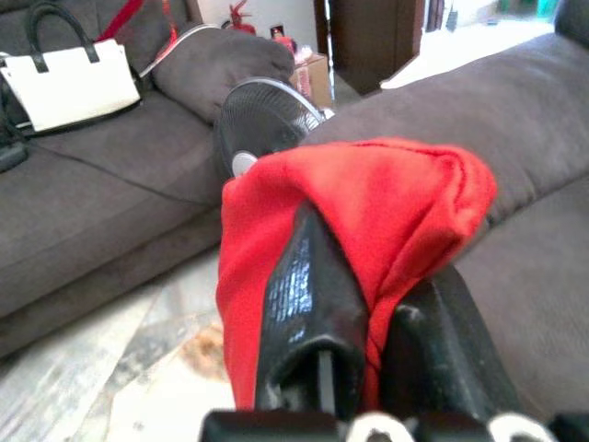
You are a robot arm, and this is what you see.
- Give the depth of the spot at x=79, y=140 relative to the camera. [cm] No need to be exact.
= 91
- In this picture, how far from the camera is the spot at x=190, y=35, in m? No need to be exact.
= 1.14
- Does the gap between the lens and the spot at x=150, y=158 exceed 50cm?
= Yes.
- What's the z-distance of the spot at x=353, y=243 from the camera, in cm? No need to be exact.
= 6
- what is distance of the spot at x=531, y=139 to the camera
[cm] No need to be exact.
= 53
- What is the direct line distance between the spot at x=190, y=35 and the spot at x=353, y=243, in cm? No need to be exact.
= 125
